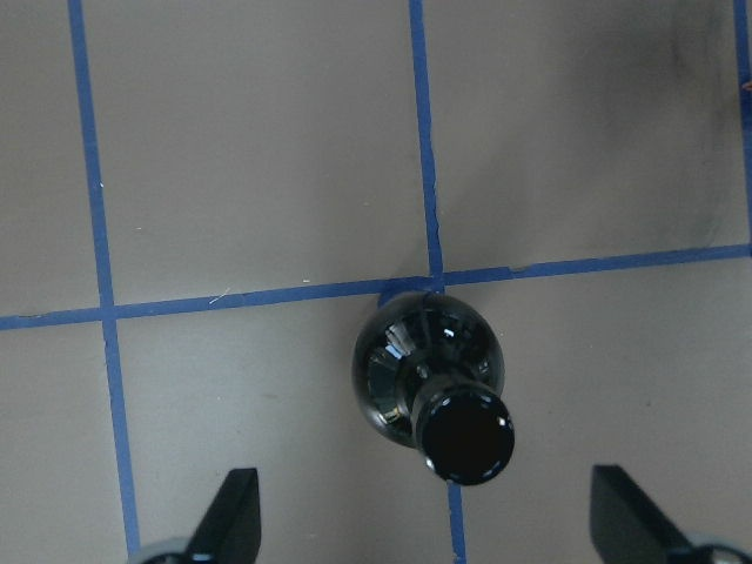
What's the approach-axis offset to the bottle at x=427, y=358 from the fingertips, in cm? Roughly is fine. Around 6 cm
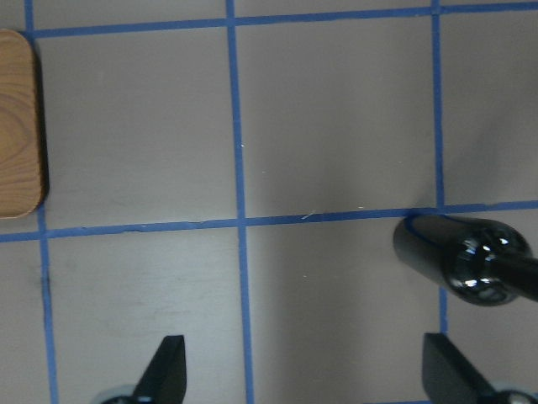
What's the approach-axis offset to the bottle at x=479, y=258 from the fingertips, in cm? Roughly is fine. Around 14 cm
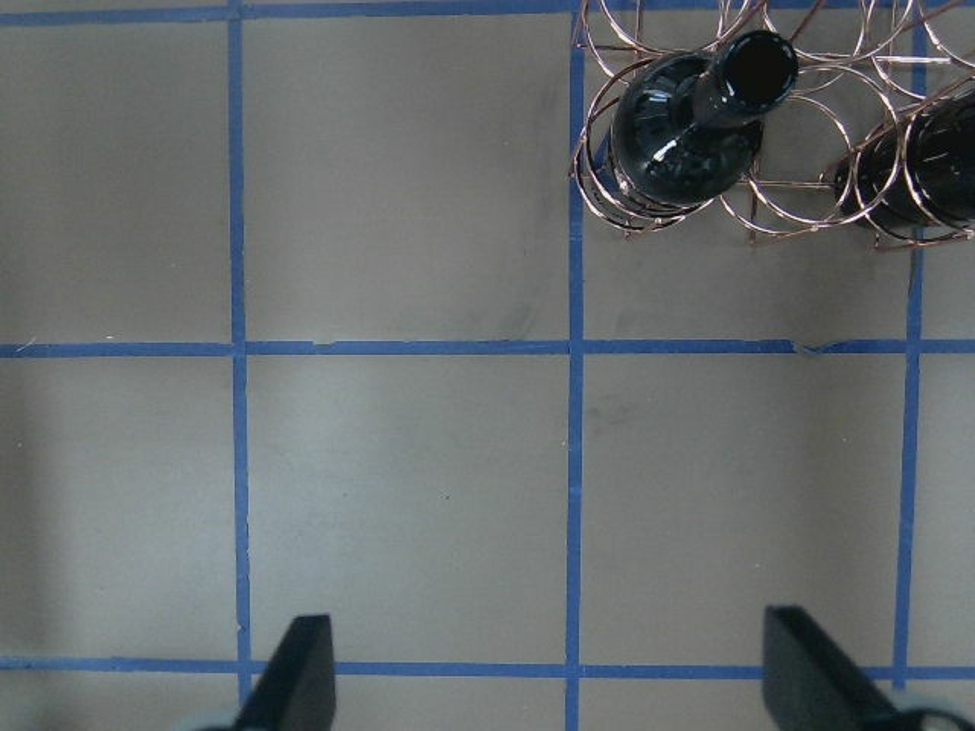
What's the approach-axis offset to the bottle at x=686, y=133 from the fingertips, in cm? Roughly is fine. Around 16 cm
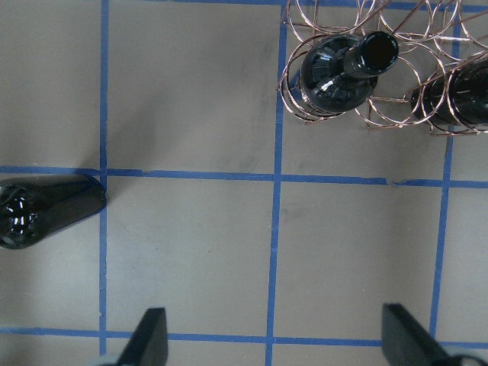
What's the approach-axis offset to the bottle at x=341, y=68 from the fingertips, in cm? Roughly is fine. Around 14 cm
